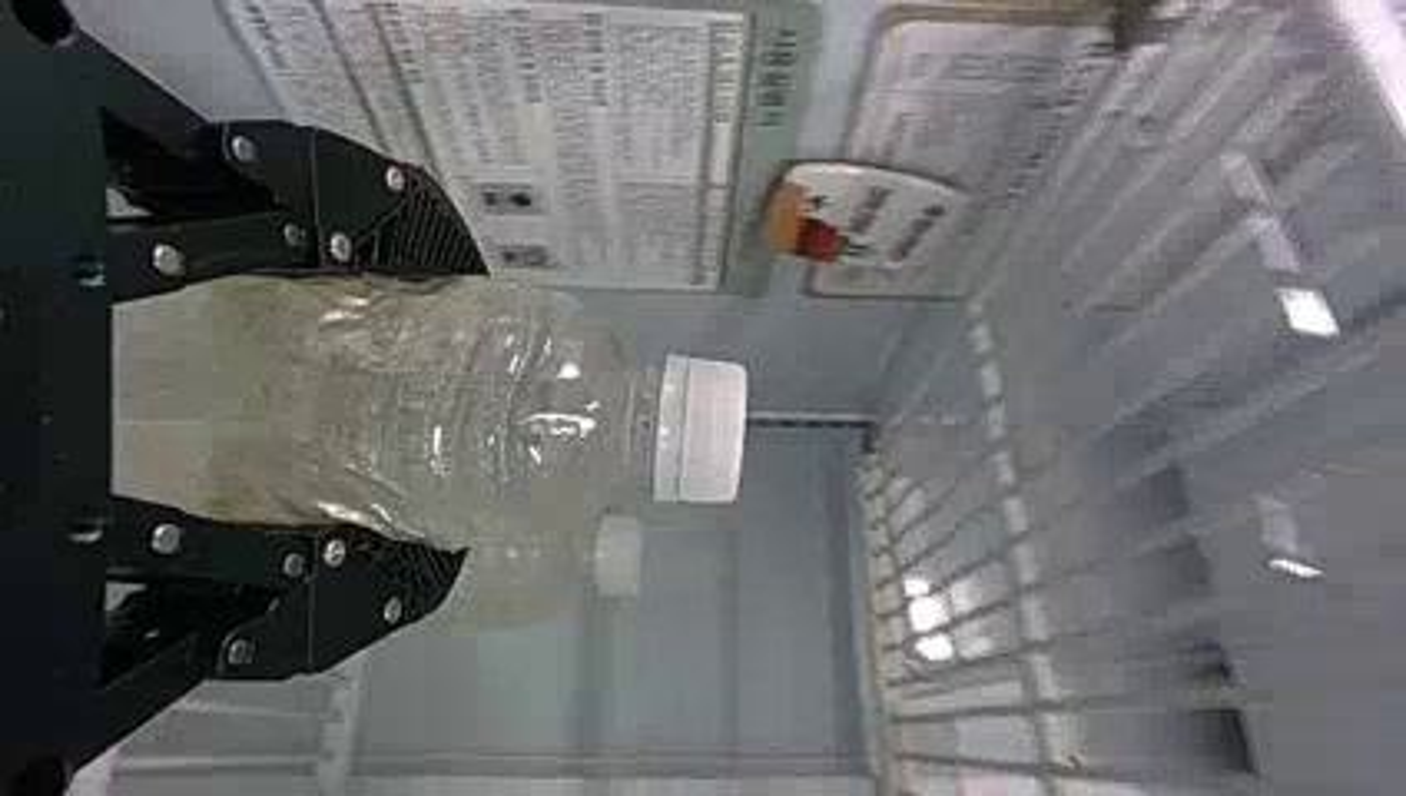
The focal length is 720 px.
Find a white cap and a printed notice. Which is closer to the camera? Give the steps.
White cap: at (701, 439), depth: about 15.0 cm
Printed notice: at (565, 104), depth: about 21.9 cm
Compare the depths: 15.0 < 21.9
Closer to the camera: white cap
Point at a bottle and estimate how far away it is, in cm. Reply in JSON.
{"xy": [432, 412], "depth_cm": 13.2}
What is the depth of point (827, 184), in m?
0.241
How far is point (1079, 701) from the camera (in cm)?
19.9
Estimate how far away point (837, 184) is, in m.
0.241
